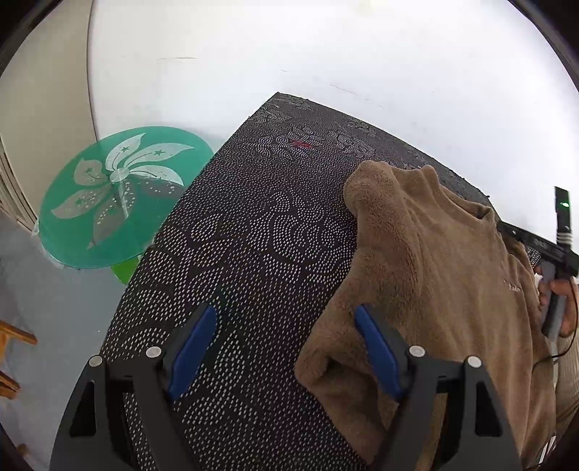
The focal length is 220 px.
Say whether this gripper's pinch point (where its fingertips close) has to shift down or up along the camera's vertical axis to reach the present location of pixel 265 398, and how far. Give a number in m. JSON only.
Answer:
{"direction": "down", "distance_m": 0.047}

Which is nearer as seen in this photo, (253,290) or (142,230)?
(253,290)

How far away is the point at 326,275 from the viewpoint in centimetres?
15.6

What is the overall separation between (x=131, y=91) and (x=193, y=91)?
213 millimetres

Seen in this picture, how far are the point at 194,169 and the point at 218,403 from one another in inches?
18.59

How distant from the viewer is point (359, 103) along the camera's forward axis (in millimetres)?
458

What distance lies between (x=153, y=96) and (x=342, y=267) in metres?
0.657

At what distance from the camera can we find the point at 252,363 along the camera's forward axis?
0.356 feet

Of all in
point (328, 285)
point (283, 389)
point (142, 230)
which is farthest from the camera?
point (142, 230)

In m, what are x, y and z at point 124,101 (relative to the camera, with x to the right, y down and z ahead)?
(-0.489, -0.431, 0.428)

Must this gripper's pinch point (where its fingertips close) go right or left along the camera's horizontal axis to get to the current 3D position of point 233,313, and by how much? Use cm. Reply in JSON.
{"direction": "left", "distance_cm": 3.1}

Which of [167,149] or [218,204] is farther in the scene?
[167,149]

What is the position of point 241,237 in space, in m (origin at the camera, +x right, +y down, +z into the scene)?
(-0.032, -0.006, 0.157)

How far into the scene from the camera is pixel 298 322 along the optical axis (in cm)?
13.0

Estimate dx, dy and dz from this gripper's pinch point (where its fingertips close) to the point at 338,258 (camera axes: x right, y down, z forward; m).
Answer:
(0.040, -0.025, 0.038)

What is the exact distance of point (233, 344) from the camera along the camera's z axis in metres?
0.112

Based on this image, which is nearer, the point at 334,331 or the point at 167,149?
the point at 334,331

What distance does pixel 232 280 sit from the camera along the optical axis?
0.446ft

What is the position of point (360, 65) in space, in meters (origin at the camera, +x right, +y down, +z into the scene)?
(0.175, -0.425, 0.378)

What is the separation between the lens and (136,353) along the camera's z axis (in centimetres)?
9.1

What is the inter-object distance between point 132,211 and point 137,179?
3.58 inches

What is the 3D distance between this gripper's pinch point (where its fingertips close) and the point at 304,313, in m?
0.015

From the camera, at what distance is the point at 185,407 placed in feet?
0.276

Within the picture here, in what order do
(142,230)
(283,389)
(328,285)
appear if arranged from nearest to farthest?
(283,389)
(328,285)
(142,230)

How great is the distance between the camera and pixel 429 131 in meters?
0.472

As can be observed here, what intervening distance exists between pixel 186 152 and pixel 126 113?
12.03 inches

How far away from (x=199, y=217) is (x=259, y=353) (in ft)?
0.345
